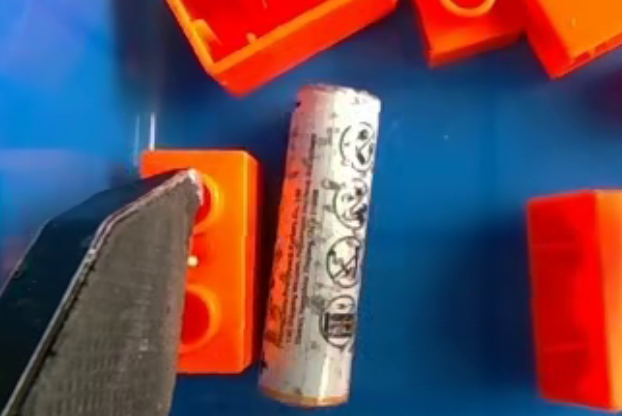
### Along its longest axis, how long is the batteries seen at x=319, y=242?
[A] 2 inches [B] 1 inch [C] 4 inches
A

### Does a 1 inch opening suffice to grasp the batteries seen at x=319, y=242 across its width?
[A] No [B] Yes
B

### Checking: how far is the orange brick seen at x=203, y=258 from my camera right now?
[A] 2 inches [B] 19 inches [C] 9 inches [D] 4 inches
D

